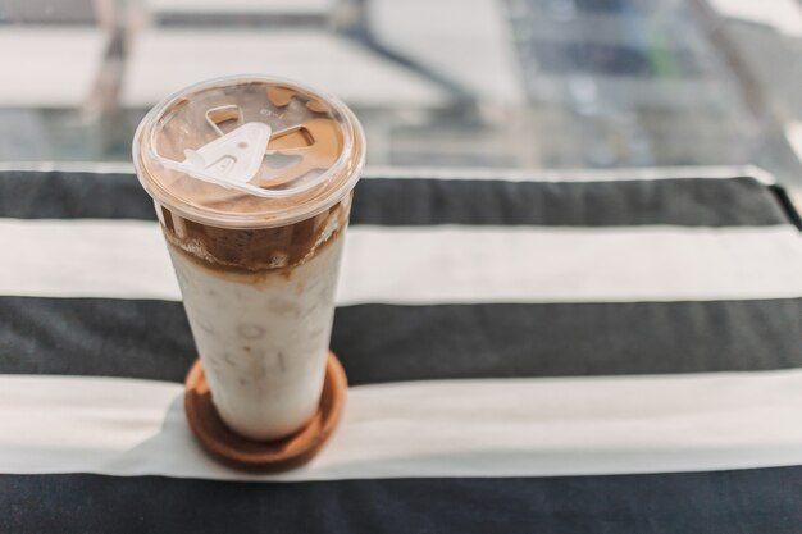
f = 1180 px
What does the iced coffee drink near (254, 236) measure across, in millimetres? Just about 82 millimetres.
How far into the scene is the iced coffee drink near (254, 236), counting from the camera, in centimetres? Somewhere near 51.0 centimetres.
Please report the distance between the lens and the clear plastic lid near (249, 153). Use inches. 20.5 inches or so.
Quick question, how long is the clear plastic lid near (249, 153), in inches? 4.0 inches, roughly.
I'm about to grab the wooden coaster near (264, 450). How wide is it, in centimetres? Close to 8.1 centimetres.
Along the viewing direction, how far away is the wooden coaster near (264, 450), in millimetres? 650 millimetres, roughly.
